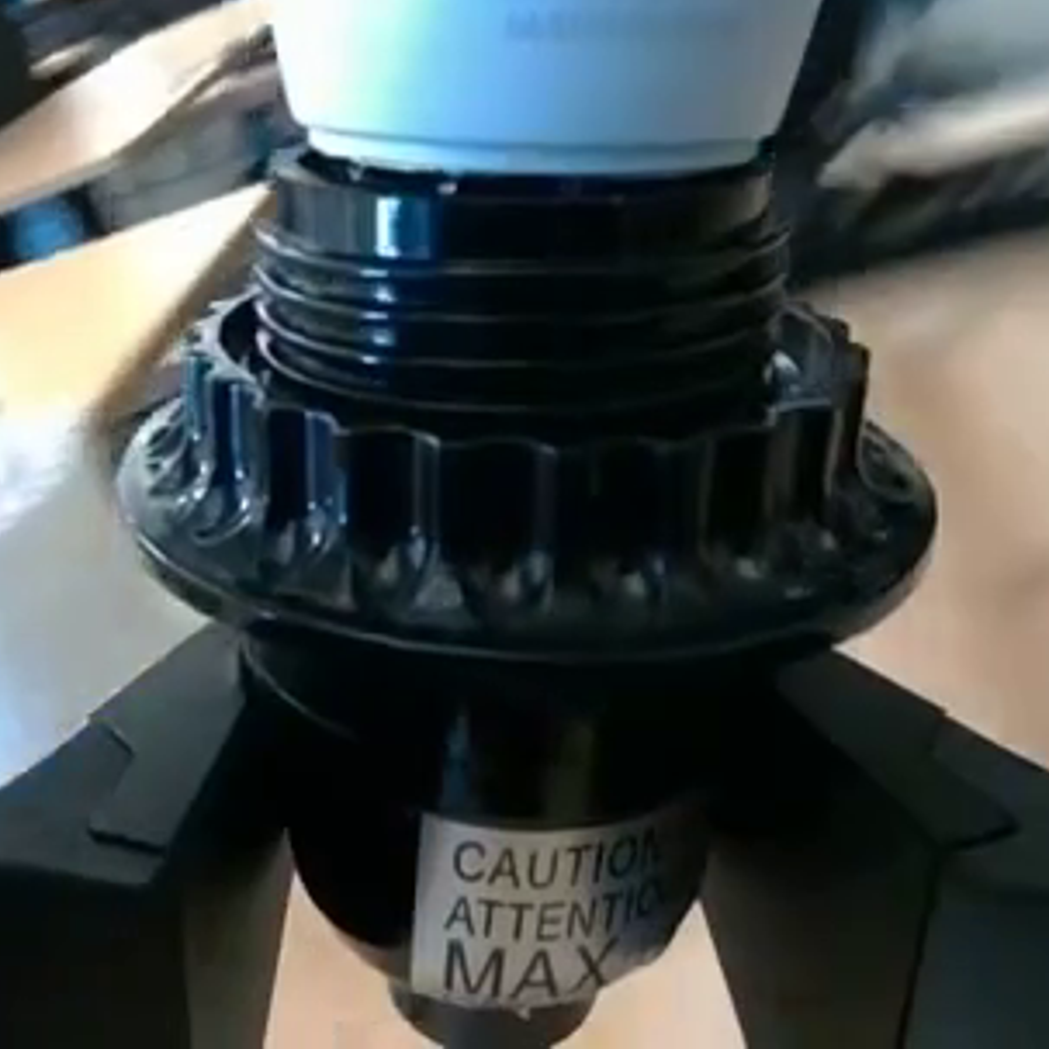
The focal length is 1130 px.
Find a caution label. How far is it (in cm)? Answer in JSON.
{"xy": [552, 908], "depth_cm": 8.0}
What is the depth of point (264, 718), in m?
0.078
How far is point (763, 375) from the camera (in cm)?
7.7
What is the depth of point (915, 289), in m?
0.507
